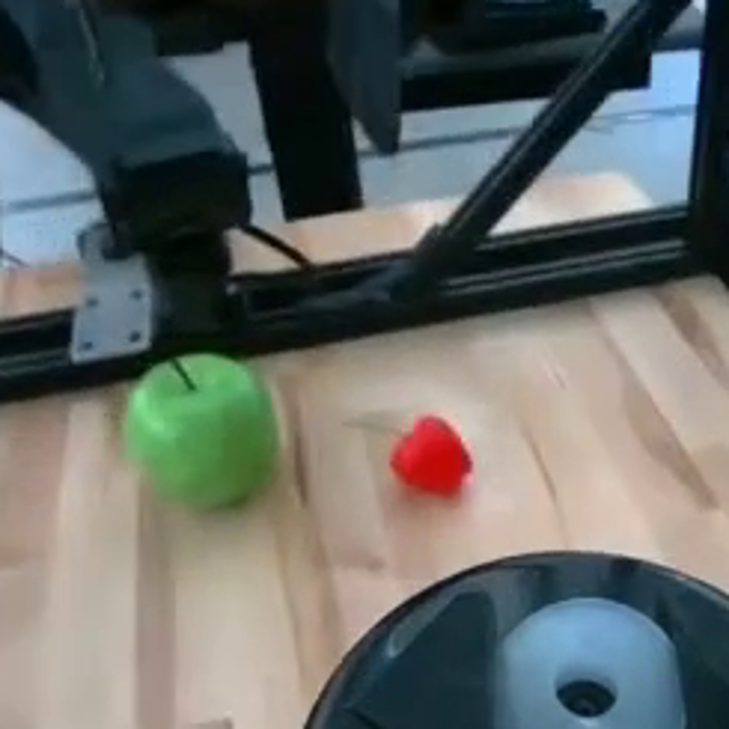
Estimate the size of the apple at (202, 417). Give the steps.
True size ≈ 8.1 cm
Endpoints: (202, 355), (202, 507)
Size in pixels = 507 − 355 = 152 px
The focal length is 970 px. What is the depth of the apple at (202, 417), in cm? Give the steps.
Distance = focal length × true size ÷ size in pixels = 970 × 8.1 ÷ 152 = 51.7 cm
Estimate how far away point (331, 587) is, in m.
0.488
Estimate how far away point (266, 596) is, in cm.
48.5
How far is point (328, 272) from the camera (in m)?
0.676
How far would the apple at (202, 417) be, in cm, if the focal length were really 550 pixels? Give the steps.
Distance = focal length × true size ÷ size in pixels = 550 × 8.1 ÷ 152 = 29.3 cm
